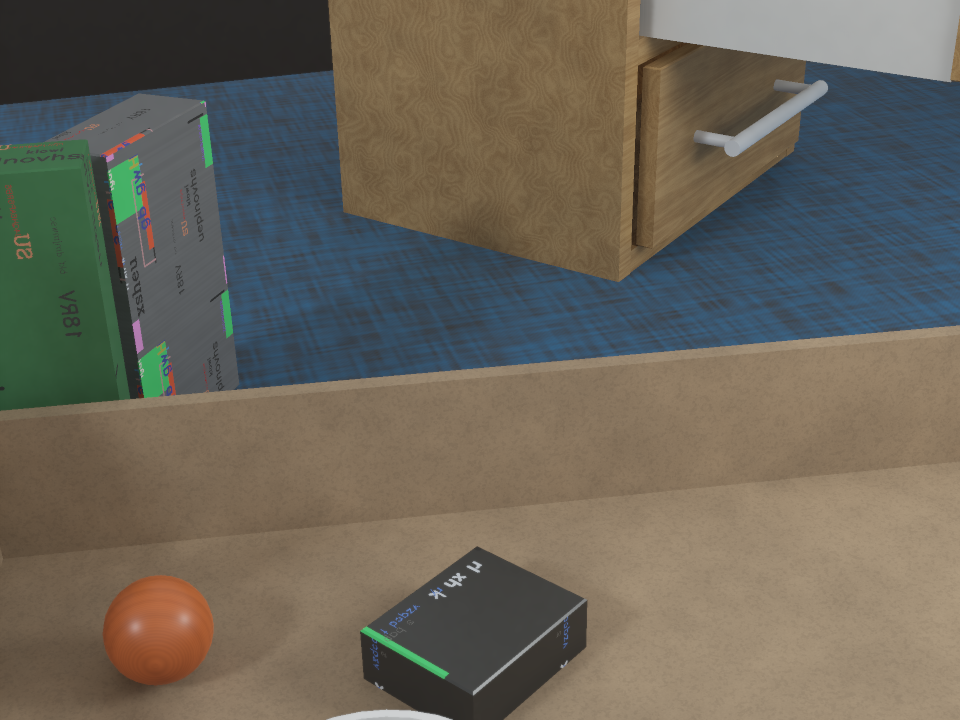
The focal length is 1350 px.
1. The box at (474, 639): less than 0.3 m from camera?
Nope
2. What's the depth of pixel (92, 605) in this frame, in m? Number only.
0.585
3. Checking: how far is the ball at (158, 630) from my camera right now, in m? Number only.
0.517
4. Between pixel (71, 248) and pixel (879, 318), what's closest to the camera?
pixel (71, 248)
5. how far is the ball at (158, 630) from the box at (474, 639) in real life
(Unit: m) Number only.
0.121
